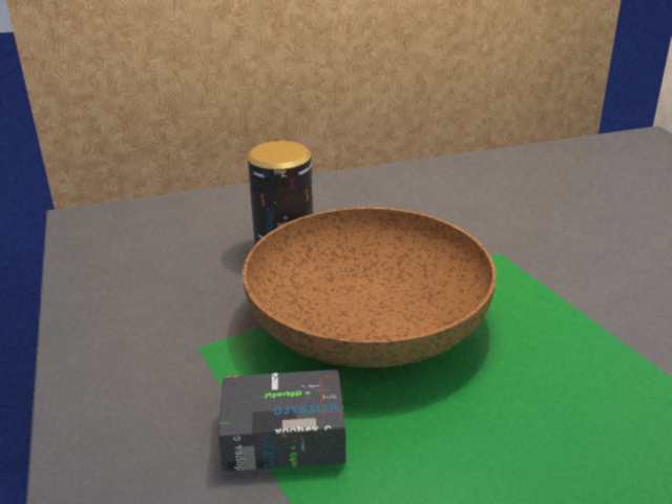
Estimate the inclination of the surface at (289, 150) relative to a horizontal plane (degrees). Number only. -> 0
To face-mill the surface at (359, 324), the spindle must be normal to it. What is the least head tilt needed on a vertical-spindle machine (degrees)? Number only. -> 0
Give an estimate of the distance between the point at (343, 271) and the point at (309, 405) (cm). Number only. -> 23.7
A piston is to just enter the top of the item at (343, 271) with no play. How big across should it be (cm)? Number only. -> 22.6
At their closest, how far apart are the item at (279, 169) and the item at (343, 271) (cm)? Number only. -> 0.7
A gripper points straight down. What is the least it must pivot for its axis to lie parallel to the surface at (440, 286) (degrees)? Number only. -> 61
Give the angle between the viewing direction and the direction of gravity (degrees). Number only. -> 59
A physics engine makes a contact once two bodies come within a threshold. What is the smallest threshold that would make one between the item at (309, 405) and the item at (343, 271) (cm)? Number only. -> 1.0
